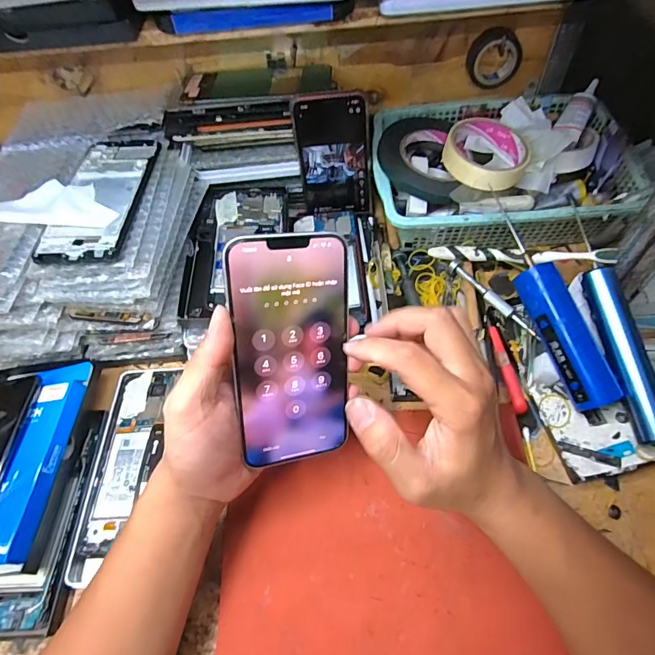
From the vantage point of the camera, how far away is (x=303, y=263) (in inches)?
10.47

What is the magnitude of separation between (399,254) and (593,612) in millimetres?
342

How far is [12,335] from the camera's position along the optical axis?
398mm

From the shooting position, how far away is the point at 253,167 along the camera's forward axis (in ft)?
1.554

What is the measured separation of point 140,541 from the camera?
0.898 ft

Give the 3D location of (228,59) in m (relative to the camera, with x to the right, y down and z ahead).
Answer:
(-0.105, -0.288, 0.462)

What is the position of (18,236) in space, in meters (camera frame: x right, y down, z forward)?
(-0.263, -0.079, 0.378)

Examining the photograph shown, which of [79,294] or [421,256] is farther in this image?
[421,256]

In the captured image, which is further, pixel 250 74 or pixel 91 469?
pixel 250 74

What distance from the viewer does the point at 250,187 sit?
1.611ft

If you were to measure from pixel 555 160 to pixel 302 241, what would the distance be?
34.3cm

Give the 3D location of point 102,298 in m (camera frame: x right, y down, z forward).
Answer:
(-0.191, -0.026, 0.373)

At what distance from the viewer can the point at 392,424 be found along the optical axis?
0.809 ft

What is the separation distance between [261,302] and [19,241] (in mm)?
255

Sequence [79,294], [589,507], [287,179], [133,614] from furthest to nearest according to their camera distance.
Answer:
[287,179], [79,294], [589,507], [133,614]

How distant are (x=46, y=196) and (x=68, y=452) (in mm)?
225

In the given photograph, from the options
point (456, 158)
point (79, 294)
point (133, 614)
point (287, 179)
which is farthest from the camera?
point (287, 179)

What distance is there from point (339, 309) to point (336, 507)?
174mm

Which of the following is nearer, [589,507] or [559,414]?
[589,507]

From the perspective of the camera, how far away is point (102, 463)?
383mm

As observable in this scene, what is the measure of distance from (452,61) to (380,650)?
1.810 ft

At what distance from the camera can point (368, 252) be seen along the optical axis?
1.506 feet

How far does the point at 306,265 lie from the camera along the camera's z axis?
0.267 metres
